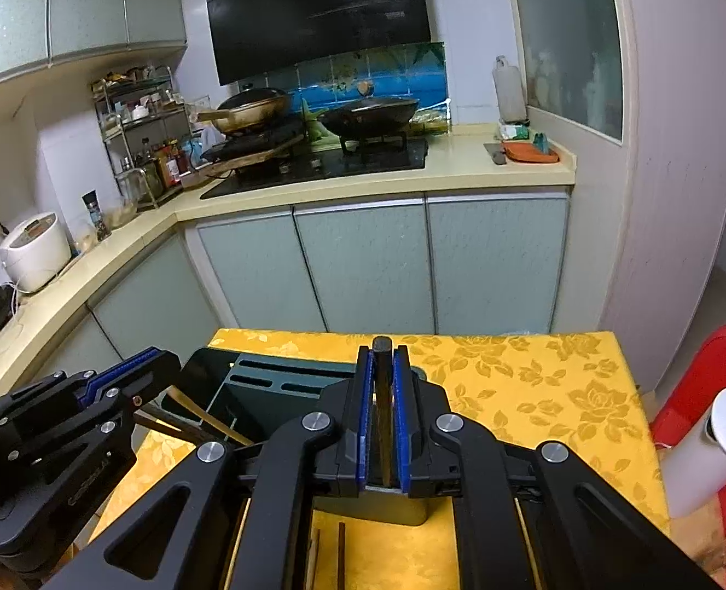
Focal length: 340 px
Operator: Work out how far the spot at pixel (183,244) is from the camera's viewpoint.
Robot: approximately 1.032 meters
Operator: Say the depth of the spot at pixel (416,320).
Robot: approximately 1.052 meters
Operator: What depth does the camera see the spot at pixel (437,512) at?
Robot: approximately 0.275 meters
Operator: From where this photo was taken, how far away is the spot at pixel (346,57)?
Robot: approximately 1.070 meters
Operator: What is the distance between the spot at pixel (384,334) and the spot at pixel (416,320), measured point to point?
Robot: approximately 0.122 meters
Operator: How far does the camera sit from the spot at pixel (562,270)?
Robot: approximately 0.845 meters
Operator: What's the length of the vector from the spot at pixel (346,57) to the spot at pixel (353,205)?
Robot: approximately 0.716 meters
